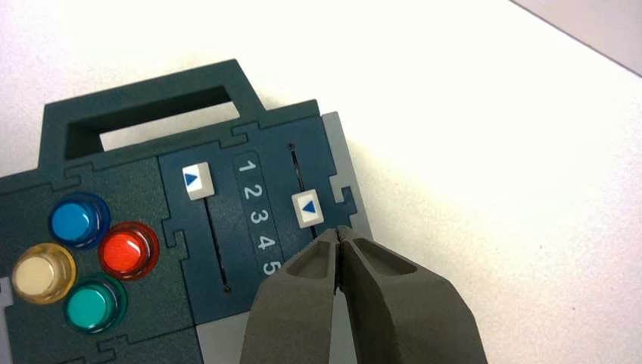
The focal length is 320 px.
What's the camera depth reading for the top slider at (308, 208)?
17.3 cm

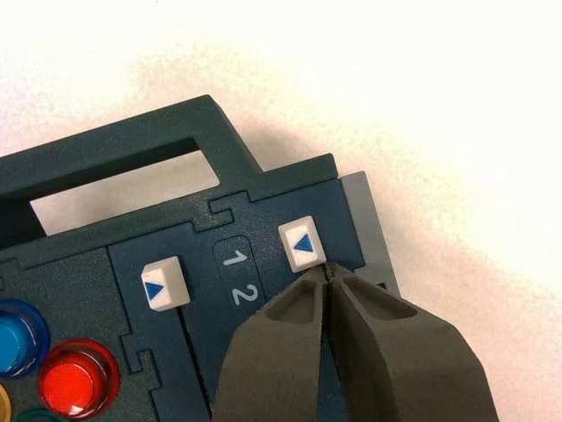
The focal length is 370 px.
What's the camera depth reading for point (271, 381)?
7.0 cm

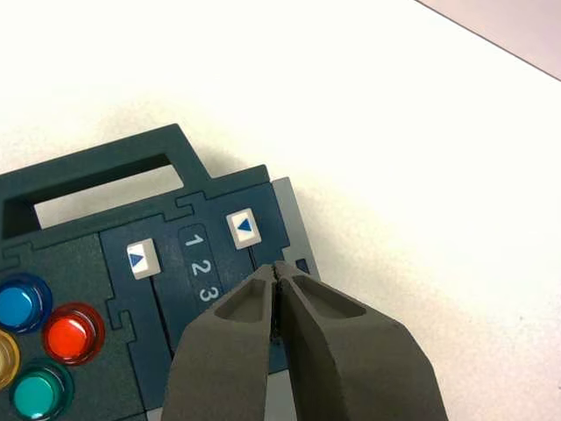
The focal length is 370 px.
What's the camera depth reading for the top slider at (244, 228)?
20.2 cm

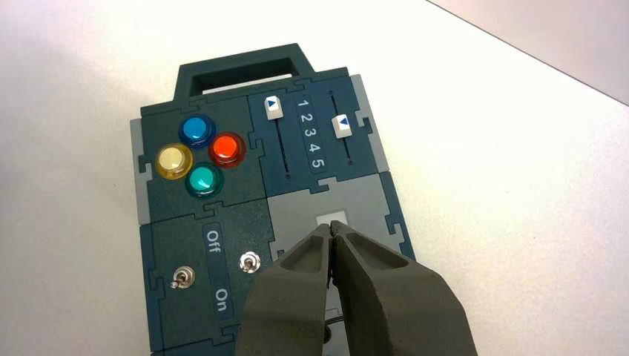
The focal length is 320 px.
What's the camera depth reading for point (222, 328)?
24.5 cm

